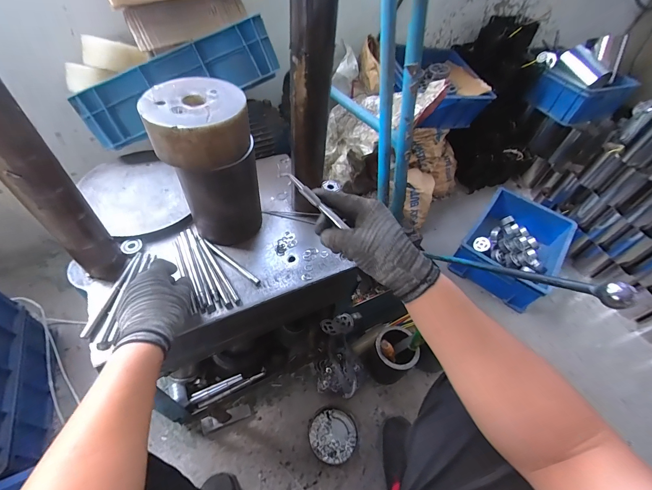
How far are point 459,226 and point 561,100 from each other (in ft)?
2.079

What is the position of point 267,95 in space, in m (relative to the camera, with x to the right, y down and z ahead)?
(-0.174, -0.444, 0.922)

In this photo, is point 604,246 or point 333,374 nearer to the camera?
point 333,374

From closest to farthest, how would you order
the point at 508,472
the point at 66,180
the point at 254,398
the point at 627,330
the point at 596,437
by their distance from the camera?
the point at 596,437 → the point at 508,472 → the point at 66,180 → the point at 254,398 → the point at 627,330

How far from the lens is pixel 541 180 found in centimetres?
148.9

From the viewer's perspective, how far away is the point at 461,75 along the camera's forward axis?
1211 mm

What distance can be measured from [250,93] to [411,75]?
57.6 centimetres

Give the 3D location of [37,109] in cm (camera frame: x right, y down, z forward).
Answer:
(-76.6, -36.1, 81.3)

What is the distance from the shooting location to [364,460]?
30.49 inches

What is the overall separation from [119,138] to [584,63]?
1.652 meters

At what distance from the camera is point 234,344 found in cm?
78.1

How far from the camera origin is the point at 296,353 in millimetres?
849

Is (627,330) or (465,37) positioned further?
(465,37)

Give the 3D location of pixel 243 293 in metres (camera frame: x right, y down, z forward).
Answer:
(-0.144, 0.084, 0.539)

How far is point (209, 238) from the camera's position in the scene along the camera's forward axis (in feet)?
1.928

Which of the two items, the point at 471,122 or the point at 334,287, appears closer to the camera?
the point at 334,287

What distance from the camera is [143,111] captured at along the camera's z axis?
16.46 inches

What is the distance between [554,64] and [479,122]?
1.229 ft

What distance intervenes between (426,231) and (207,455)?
3.411ft

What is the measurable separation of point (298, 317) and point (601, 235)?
43.09 inches

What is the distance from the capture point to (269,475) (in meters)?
0.737

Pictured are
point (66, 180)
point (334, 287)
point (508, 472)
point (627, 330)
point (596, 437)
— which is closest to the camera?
point (596, 437)

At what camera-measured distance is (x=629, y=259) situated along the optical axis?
1.046 meters
